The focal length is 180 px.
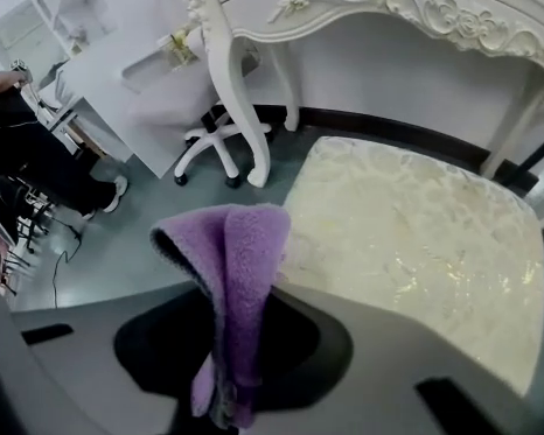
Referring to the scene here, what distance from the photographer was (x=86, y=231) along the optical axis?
83.6 cm

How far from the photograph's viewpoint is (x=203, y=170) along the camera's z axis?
2.696 ft

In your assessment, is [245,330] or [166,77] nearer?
[245,330]

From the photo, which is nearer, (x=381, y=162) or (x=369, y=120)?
(x=381, y=162)

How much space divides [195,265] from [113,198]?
4.007 feet

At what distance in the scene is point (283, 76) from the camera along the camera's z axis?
56.5 centimetres

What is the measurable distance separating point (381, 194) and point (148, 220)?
37.24 inches

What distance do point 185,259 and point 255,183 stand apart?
642mm

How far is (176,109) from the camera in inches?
14.91

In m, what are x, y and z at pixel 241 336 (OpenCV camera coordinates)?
(-0.015, 0.067, 0.089)

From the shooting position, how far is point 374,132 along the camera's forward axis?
70.2cm

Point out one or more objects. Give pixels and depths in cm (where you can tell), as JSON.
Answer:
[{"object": "folded purple fleece cloth", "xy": [238, 273], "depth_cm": 7.7}, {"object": "square cream cushioned seat", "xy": [419, 238]}]

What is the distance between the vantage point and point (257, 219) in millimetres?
78

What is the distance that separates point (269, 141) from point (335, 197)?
76.8cm

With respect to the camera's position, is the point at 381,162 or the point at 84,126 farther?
the point at 84,126

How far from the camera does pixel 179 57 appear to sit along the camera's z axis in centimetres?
48.3

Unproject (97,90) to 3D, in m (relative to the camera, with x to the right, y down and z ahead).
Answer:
(-0.697, -0.508, 0.380)

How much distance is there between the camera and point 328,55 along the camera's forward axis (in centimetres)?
49.6
